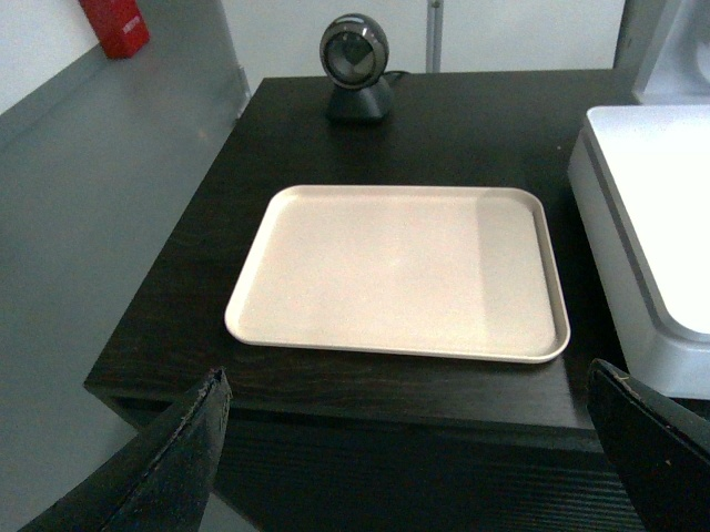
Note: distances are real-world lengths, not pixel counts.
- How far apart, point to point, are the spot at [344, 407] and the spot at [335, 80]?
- 17.9 inches
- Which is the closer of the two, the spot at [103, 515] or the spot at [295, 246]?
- the spot at [103, 515]
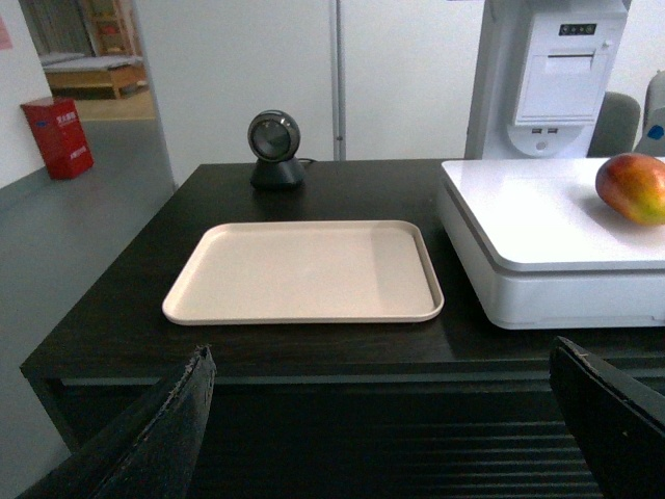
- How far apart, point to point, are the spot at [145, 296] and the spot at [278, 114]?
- 15.4 inches
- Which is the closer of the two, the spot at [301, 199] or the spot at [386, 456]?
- the spot at [386, 456]
